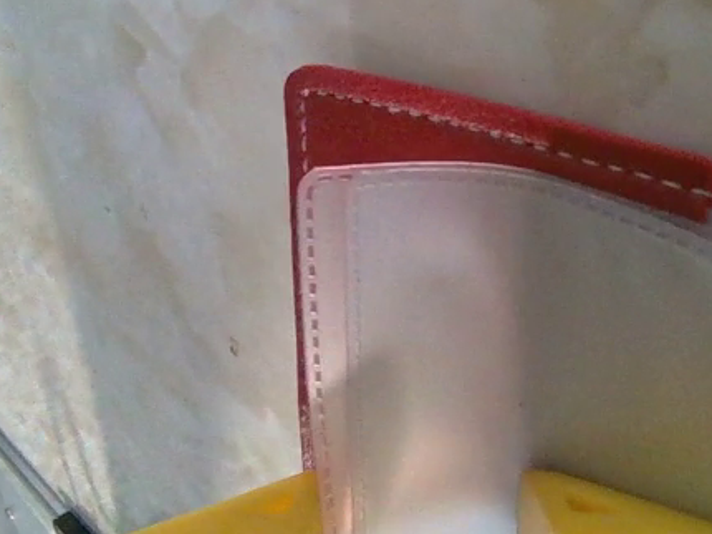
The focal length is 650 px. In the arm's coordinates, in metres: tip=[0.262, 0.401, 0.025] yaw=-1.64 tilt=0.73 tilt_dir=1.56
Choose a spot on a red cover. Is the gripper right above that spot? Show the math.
Red cover: at (398, 106)
Going straight down, the gripper lands at: (472, 467)
Error right in the image ≈ -0.015 m
Error up in the image ≈ 0.053 m
Image right, in the arm's axes = (cos(yaw), sin(yaw)) = (cos(-1.64), sin(-1.64)) = (-0.069, -0.998)
Image up, in the arm's axes = (-sin(yaw), cos(yaw)) = (0.998, -0.069)
Move = error right × image right + error up × image up = -0.015 × (-0.069, -0.998) + 0.053 × (0.998, -0.069) = (0.054, 0.011) m
Target = tip + move = (0.262, 0.401) + (0.054, 0.011) = (0.316, 0.412) m
Length of the move = √(0.054² + 0.011²) = 0.055 m
Lined up (within 0.02 m)? 0.055 ≥ 0.02, so no
